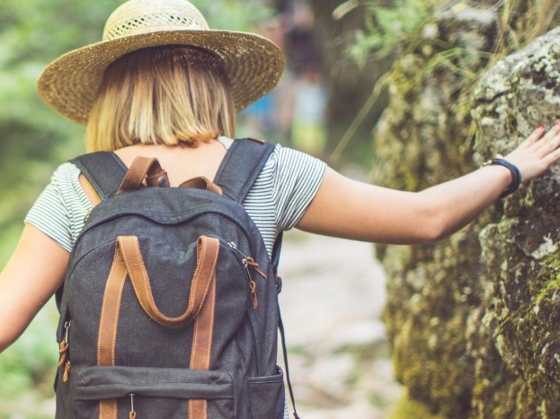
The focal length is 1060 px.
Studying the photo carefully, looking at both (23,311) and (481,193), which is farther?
(481,193)

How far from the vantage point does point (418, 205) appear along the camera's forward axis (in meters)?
2.48

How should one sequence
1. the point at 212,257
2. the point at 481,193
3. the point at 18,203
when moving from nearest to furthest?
1. the point at 212,257
2. the point at 481,193
3. the point at 18,203

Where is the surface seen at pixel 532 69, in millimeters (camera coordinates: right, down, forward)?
(622, -352, 2951)

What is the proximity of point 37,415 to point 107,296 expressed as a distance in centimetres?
452

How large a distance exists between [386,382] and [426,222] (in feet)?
13.0

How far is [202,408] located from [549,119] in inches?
53.3

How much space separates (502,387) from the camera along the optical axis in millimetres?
3084

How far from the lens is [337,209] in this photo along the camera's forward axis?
2391mm

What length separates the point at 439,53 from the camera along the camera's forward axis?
140 inches

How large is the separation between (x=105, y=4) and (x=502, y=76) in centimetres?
778

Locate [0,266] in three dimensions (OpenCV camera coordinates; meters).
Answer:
(-2.31, 0.47, 8.64)

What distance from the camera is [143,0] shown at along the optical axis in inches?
93.6

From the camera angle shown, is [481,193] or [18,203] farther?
[18,203]

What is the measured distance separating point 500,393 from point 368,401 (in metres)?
3.09

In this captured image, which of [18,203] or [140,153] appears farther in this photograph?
[18,203]

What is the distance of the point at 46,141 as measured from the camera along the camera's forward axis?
34.3 ft

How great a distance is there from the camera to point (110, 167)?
2206 mm

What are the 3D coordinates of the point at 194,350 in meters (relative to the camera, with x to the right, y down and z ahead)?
(-0.16, 0.27, 2.00)

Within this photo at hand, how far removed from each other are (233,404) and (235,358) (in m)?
0.09

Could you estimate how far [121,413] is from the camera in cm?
198

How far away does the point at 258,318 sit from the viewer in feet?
6.94

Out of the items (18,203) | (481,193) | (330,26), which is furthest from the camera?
(330,26)
